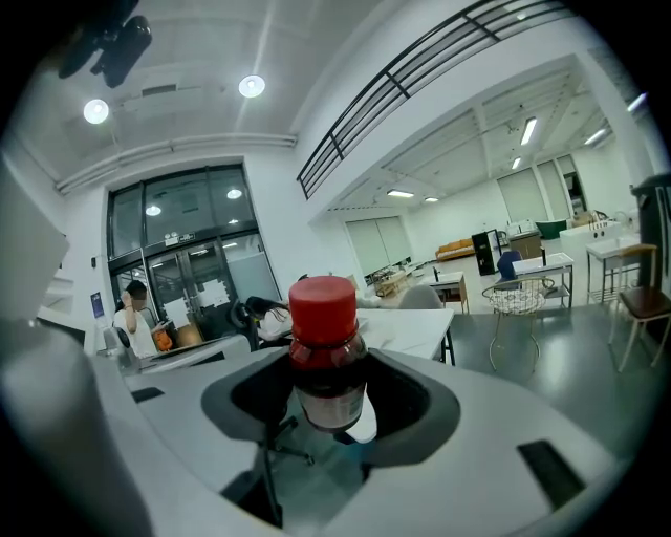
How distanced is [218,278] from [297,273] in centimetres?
165.3

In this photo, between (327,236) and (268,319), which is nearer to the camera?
(268,319)

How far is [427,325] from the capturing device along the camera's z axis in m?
0.619

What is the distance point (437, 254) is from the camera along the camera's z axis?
18.985ft

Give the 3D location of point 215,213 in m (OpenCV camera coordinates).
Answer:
(-2.560, -1.286, 2.863)

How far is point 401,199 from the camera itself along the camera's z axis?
4.765 m

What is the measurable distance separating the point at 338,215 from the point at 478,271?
4087 mm

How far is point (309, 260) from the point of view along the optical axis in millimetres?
3633

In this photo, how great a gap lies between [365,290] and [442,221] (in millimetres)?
4343

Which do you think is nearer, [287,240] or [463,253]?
[287,240]

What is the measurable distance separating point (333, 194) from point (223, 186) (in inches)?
104.79

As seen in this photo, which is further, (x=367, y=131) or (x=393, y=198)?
(x=393, y=198)

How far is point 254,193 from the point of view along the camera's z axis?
312.7 centimetres

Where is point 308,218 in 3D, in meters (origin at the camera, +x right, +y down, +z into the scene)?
(-0.585, -1.279, 3.626)

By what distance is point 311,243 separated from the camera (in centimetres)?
372.1

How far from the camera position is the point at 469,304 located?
207.8cm

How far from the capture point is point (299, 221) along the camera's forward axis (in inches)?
142.51

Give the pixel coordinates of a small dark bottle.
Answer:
(326, 358)
